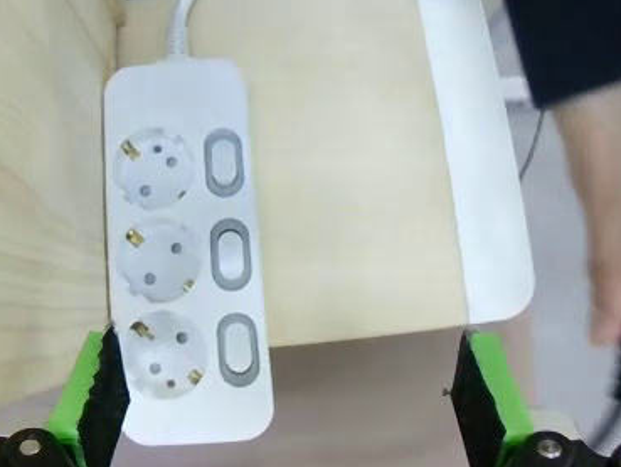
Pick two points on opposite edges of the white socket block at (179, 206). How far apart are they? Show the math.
Physical size ≈ 17.6 cm
Edges: (167, 61), (199, 442)
Size in the image = √((199 − 167)² + (442 − 61)²) = 382 px
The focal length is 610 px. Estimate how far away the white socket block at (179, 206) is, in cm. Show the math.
Distance = focal length × physical size / size in the image = 610 × 17.6 / 382 = 28.1 cm
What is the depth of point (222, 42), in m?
0.329
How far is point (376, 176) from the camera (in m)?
0.315
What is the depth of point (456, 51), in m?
0.331
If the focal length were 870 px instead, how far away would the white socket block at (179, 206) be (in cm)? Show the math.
Distance = focal length × physical size / size in the image = 870 × 17.6 / 382 = 40.1 cm
